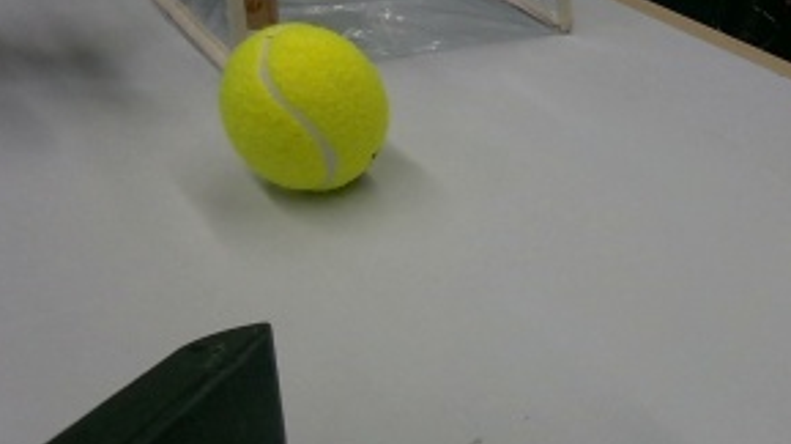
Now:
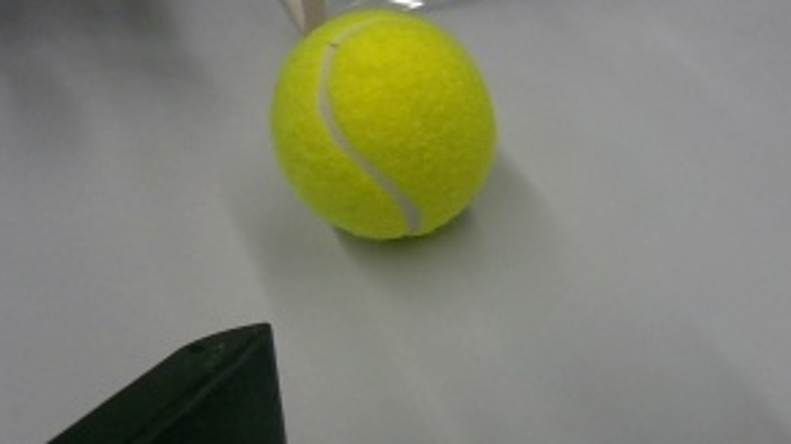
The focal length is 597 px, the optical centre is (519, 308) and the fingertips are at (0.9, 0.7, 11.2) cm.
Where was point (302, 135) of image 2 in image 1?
[247, 95]
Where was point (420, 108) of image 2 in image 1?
[333, 74]
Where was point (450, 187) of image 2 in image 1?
[357, 136]
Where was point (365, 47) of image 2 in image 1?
[292, 37]
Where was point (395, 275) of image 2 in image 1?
[317, 218]
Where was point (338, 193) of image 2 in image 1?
[274, 136]
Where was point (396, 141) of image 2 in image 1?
[317, 95]
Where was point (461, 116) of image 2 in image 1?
[363, 85]
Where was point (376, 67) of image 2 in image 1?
[301, 47]
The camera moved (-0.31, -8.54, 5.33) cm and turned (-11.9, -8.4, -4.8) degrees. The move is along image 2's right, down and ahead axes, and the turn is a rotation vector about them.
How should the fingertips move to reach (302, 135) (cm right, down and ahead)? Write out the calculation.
Same point in image 1: (247, 95)
Lens distortion: small
Without the rotation = (247, 95) rotated by (11.9, 8.4, 4.8) degrees = (349, -62)
Disparity in y = -62 - 135 = -197 px
Pixels from centre = -62 - 308 = -370 px
Depth = (focal length * move down - pixels from centre * move ahead) / disparity = (597 * (-8.54) - (-370) * 5.33) / (-197) = (-5098.38 - (-1972.1)) / (-197) = -3126.28 / (-197) = 15.9 cm
Right of the camera = (x - centre x) * depth / focal length = (302 - 519) * 15.9 / 597 = -5.8 cm
Down from the camera = (y - centre y) * depth / focal length = (135 - 308) * 15.9 / 597 = -4.6 cm
Offset = (right, down, depth) - fingertips = (-5.8, -4.6, 15.9) - (0.9, 0.7, 11.2) = (-6.7, -5.3, 4.7) cm
Is that point where the fingertips would close? no
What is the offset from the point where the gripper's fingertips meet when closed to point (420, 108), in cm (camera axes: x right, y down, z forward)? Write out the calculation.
Same point in image 1: (333, 74)
Lens distortion: small
Without the rotation = (333, 74) rotated by (11.9, 8.4, 4.8) degrees = (437, -86)
Disparity in y = -86 - 108 = -194 px
Pixels from centre = -86 - 308 = -394 px
Depth = (focal length * move down - pixels from centre * move ahead) / disparity = (597 * (-8.54) - (-394) * 5.33) / (-194) = (-5098.38 - (-2100.02)) / (-194) = -2998.36 / (-194) = 15.5 cm
Right of the camera = (x - centre x) * depth / focal length = (420 - 519) * 15.5 / 597 = -2.6 cm
Down from the camera = (y - centre y) * depth / focal length = (108 - 308) * 15.5 / 597 = -5.2 cm
Offset = (right, down, depth) - fingertips = (-2.6, -5.2, 15.5) - (0.9, 0.7, 11.2) = (-3.5, -5.9, 4.3) cm
Is that point where the fingertips would close? no
